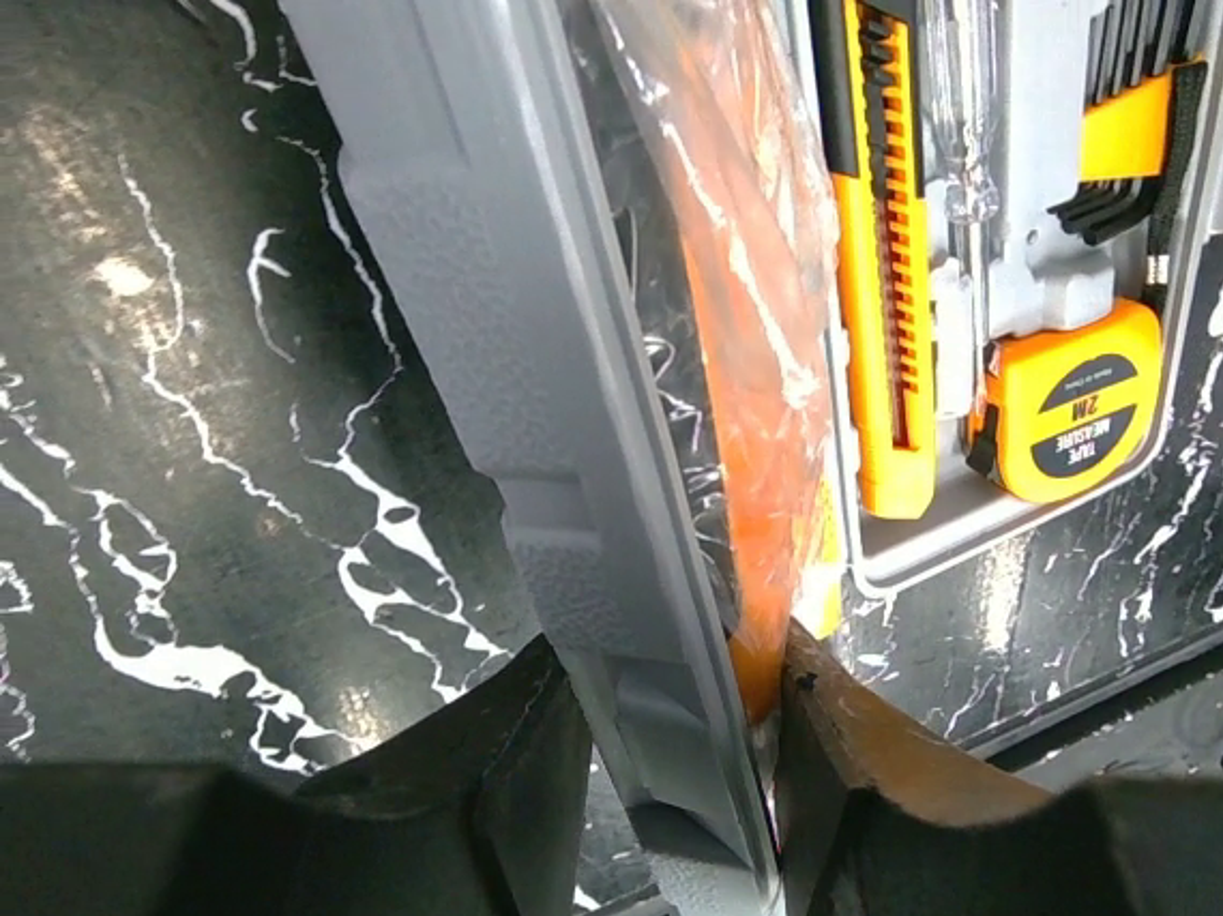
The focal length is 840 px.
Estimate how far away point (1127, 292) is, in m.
0.249
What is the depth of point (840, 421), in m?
0.217
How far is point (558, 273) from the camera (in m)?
0.072
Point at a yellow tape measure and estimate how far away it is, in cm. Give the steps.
Position in the image: (1067, 421)
Edge pixels: (968, 442), (1158, 377)
Size in pixels = sqrt((1158 - 968)^2 + (442 - 377)^2) = 201 px
Actual size: about 6.2 cm
Depth = focal length * actual size / size in pixels = 840 * 6.2 / 201 = 25.9 cm
